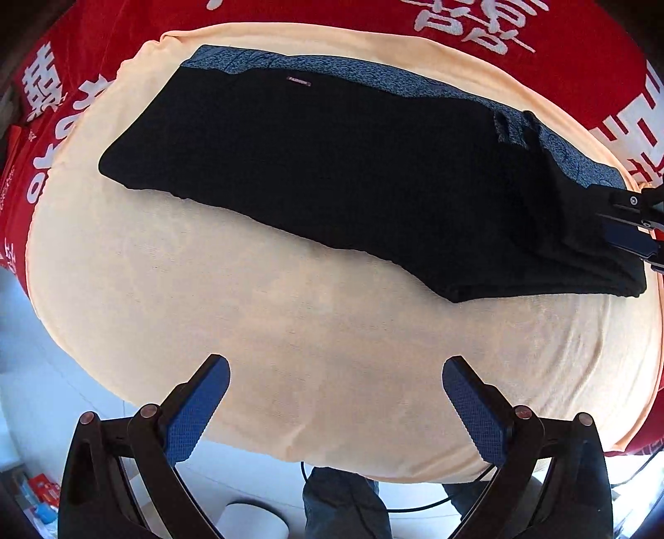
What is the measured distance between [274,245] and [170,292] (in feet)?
0.310

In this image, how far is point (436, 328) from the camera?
171 millimetres

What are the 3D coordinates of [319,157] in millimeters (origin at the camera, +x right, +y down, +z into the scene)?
(-11, -92, 176)

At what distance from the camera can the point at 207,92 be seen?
17.3cm

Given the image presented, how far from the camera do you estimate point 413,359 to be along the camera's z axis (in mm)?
170

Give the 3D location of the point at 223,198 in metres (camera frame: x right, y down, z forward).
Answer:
(-0.082, -0.062, 0.172)

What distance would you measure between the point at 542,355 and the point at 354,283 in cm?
17.5

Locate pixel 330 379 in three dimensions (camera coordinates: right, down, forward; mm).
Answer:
(-2, 71, 175)

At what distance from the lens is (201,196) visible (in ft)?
0.558

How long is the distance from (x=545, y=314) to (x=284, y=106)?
283 millimetres

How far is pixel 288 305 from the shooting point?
182mm

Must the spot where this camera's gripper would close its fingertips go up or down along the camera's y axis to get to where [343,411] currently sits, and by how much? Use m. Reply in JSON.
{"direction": "down", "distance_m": 0.064}

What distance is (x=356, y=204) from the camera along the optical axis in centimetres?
17.6

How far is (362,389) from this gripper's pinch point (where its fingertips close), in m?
0.063

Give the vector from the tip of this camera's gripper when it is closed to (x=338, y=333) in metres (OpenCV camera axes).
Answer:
(0.004, 0.002, 0.047)

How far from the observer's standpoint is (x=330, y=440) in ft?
0.604

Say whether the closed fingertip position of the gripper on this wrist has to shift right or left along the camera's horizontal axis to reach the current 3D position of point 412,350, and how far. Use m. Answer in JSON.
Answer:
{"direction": "right", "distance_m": 0.056}

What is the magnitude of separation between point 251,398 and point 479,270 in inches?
7.78

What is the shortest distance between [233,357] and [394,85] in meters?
0.288

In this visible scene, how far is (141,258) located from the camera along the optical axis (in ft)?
0.579

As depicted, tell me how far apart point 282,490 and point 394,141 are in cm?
95.5

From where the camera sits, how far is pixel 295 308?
182 millimetres
